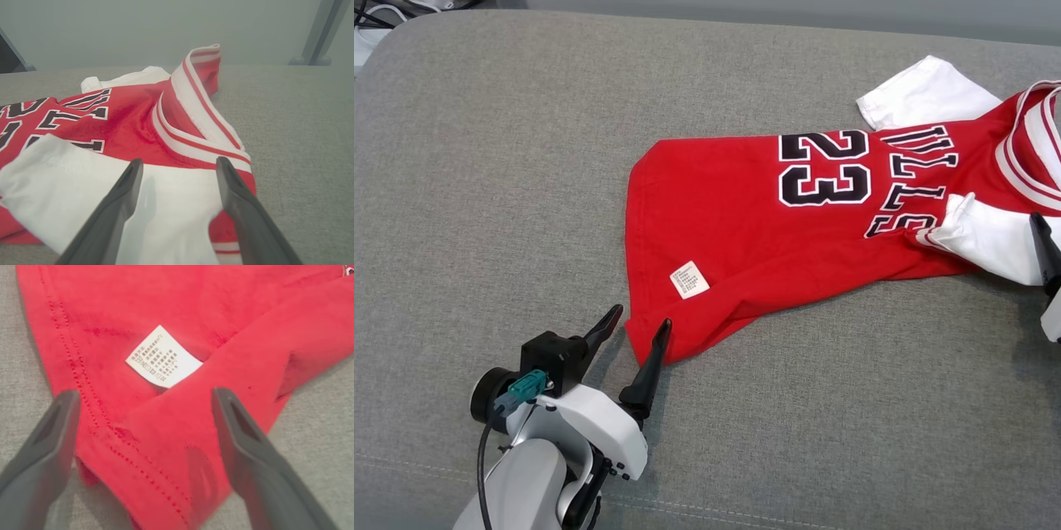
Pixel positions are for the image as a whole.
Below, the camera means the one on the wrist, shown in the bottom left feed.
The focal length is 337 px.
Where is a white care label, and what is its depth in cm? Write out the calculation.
Location: (162, 355)
Edges: (146, 380), (179, 344)
Apparent span = sqrt((179 - 146)**2 + (380 - 344)**2) = 49 px
Actual span ~ 2.5 cm
Distance = focal length * actual span / apparent span = 337 * 2.5 / 49 = 17.2 cm
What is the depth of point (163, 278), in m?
0.201
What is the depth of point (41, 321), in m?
0.166
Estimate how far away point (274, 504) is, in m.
0.066
